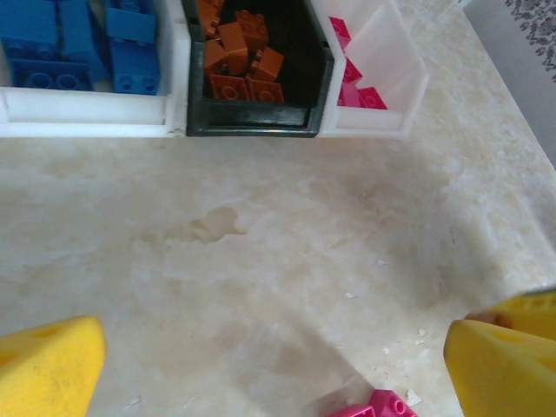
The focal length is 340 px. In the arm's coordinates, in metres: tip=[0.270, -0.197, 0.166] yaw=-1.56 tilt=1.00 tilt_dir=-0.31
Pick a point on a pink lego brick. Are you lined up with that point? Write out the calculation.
Pink lego brick: pixel (387, 404)
Where the gripper would land if it went straight down: (167, 360)
Offset right in the image ≈ 0.159 m
Offset up in the image ≈ -0.026 m
Image right, in the arm's axes = (cos(yaw), sin(yaw)) = (cos(-1.56), sin(-1.56)) = (0.011, -1.000)
Image up, in the arm's axes = (-sin(yaw), cos(yaw)) = (1.000, 0.011)
Move = offset right × image right + offset up × image up = 0.159 × (0.011, -1.000) + (-0.026) × (1.000, 0.011) = (-0.024, -0.159) m
Target = tip + move = (0.270, -0.197) + (-0.024, -0.159) = (0.246, -0.356) m
Distance to move = √((-0.024)² + (-0.159)²) = 0.161 m
Lined up (within 0.02 m)? 0.161 ≥ 0.02, so no
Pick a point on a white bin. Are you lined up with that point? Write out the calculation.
White bin: pixel (380, 49)
Where the gripper would land if it went straight down: (167, 360)
Offset right in the image ≈ 0.173 m
Offset up in the image ≈ 0.320 m
Image right, in the arm's axes = (cos(yaw), sin(yaw)) = (cos(-1.56), sin(-1.56)) = (0.011, -1.000)
Image up, in the arm's axes = (-sin(yaw), cos(yaw)) = (1.000, 0.011)
Move = offset right × image right + offset up × image up = 0.173 × (0.011, -1.000) + 0.320 × (1.000, 0.011) = (0.322, -0.169) m
Target = tip + move = (0.270, -0.197) + (0.322, -0.169) = (0.592, -0.366) m
Distance to move = √(0.322² + (-0.169)²) = 0.364 m
Lined up (within 0.02 m)? 0.364 ≥ 0.02, so no
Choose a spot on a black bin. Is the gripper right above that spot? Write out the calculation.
Black bin: pixel (296, 35)
Where the gripper would land if it went straight down: (167, 360)
Offset right in the image ≈ 0.062 m
Offset up in the image ≈ 0.268 m
Image right, in the arm's axes = (cos(yaw), sin(yaw)) = (cos(-1.56), sin(-1.56)) = (0.011, -1.000)
Image up, in the arm's axes = (-sin(yaw), cos(yaw)) = (1.000, 0.011)
Move = offset right × image right + offset up × image up = 0.062 × (0.011, -1.000) + 0.268 × (1.000, 0.011) = (0.269, -0.059) m
Target = tip + move = (0.270, -0.197) + (0.269, -0.059) = (0.539, -0.256) m
Distance to move = √(0.269² + (-0.059)²) = 0.275 m
Lined up (within 0.02 m)? 0.275 ≥ 0.02, so no
